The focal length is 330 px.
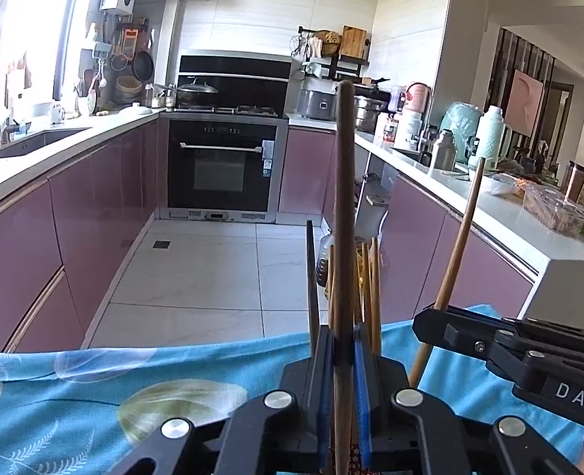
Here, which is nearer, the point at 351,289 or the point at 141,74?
the point at 351,289

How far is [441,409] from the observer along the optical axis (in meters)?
0.068

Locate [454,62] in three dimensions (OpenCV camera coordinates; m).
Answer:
(0.848, -0.974, 1.483)

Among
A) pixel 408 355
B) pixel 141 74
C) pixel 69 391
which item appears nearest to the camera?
pixel 69 391

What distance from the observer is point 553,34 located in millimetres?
2203

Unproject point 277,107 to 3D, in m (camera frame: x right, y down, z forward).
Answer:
(-0.134, -1.037, 2.536)

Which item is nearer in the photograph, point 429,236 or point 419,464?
point 419,464

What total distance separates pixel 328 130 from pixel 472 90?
1016mm

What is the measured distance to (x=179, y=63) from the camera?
2316 mm

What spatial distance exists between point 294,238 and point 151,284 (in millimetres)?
1069

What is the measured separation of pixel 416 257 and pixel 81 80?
2.206 meters

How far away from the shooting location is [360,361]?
3.72 inches

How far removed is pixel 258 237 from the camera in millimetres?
2324

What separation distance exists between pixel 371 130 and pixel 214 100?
1199mm

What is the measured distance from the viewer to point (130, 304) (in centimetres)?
151.4

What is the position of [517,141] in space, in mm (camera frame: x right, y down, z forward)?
(2549, -1147, 3106)

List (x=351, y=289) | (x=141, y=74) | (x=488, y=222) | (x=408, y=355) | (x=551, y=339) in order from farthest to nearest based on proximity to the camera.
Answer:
1. (x=141, y=74)
2. (x=488, y=222)
3. (x=408, y=355)
4. (x=551, y=339)
5. (x=351, y=289)

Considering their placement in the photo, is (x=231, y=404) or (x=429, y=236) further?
(x=429, y=236)

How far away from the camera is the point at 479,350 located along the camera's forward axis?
143 mm

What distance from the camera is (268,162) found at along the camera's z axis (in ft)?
7.641

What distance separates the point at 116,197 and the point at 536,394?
1791mm

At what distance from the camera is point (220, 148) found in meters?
2.231

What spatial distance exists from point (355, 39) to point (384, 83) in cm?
88.2
